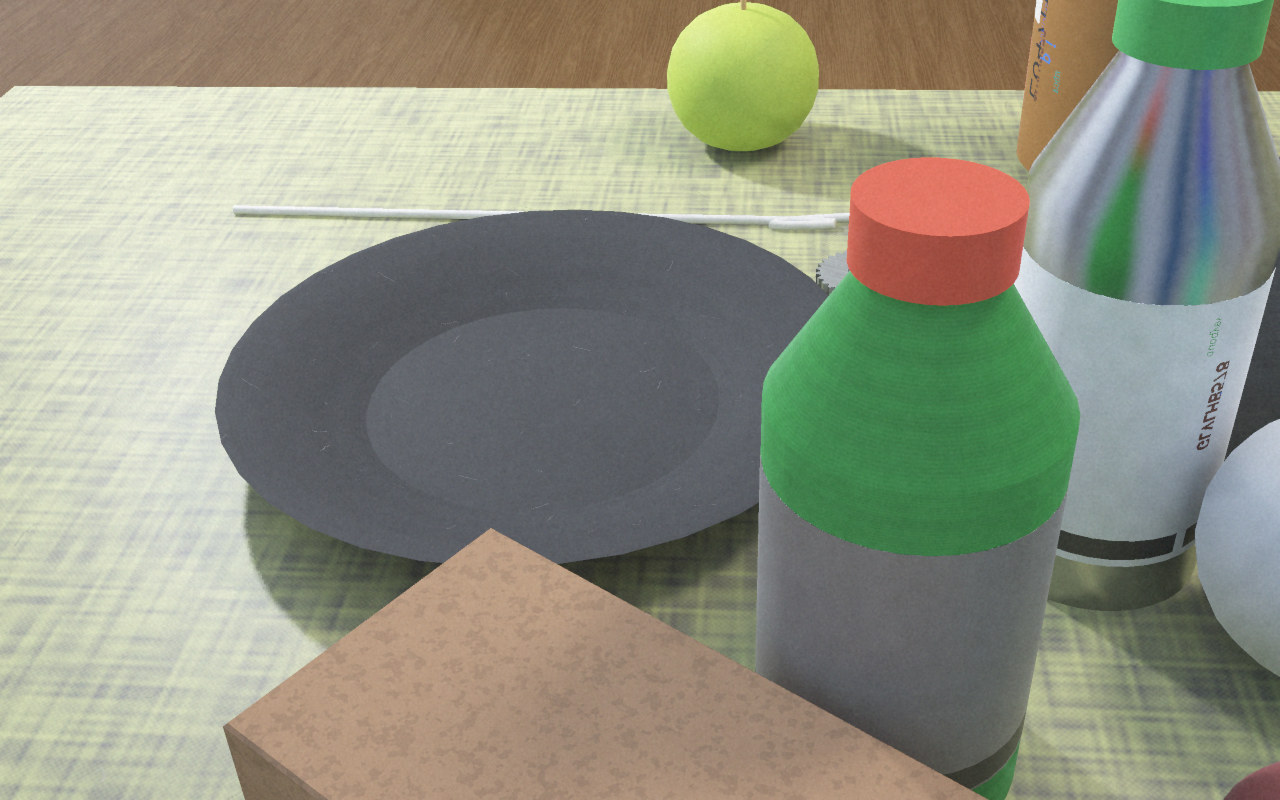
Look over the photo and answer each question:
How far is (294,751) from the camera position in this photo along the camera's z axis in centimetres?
25.4

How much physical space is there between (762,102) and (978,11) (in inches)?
98.08

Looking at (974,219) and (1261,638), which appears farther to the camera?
(1261,638)

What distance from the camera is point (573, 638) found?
0.906 feet

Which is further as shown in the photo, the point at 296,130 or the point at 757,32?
the point at 296,130

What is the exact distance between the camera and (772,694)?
0.262 metres

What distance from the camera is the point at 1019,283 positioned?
0.320 meters

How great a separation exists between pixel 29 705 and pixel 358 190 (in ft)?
0.919

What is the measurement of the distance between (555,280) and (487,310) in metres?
0.027

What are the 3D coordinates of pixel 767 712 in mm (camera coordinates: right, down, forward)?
(24, 59, 258)

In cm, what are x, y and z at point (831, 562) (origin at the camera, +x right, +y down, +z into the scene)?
(3.5, 3.0, 24.9)

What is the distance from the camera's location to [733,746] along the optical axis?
0.826ft

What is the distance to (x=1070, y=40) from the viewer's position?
0.496 meters

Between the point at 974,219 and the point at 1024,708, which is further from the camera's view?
the point at 1024,708

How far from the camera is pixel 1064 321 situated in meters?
0.306

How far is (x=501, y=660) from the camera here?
27.2 cm

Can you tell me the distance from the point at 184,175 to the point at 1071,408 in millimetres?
436
